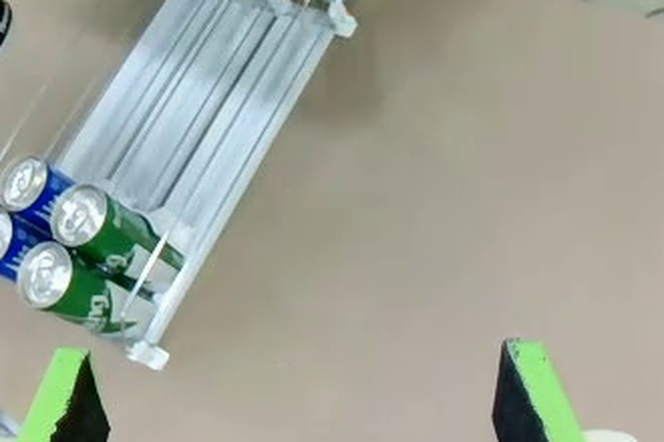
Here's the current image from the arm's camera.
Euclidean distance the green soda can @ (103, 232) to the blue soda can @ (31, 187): 87mm
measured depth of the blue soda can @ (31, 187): 567mm
